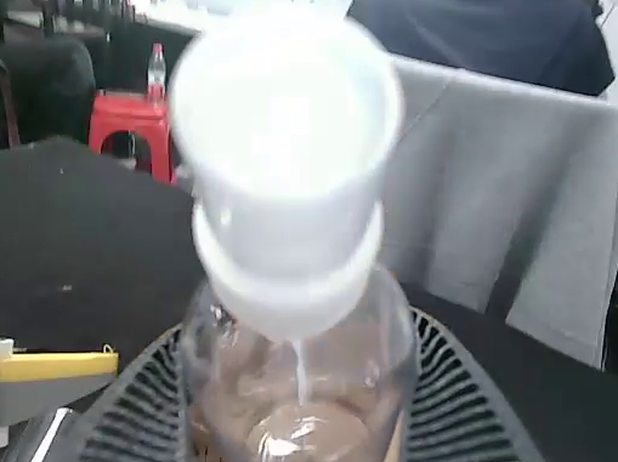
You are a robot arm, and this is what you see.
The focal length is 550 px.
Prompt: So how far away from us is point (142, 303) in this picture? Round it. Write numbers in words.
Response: forty-eight centimetres

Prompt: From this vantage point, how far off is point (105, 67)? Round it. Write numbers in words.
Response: two hundred eighteen centimetres

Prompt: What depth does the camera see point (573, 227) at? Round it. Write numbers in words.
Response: sixty-four centimetres

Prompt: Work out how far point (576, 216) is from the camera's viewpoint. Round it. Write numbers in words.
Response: sixty-four centimetres

